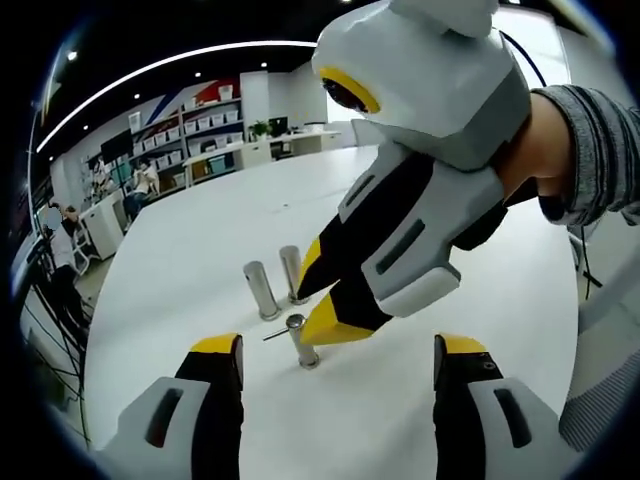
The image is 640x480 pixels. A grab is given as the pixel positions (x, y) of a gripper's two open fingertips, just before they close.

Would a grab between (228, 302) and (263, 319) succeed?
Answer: No

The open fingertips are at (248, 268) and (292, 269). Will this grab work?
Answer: No

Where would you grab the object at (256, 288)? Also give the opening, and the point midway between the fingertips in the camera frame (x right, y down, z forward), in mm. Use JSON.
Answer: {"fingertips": [[242, 297], [280, 282]], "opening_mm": 42, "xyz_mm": [-71, 45, 200]}

